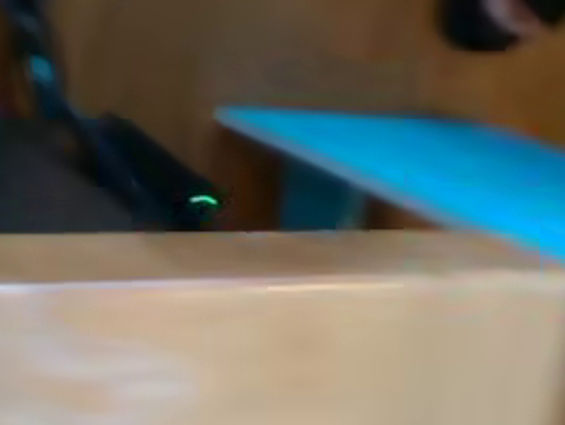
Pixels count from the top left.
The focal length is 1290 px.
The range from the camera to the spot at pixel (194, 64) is 91.8 cm.
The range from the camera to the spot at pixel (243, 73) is 93.9 cm.
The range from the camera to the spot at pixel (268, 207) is 96.7 cm.
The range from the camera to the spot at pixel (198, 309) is 33.9 cm.
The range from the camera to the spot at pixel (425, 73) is 101.5 cm.
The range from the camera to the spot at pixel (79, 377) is 32.8 cm.
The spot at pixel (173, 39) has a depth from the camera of 90.4 cm.
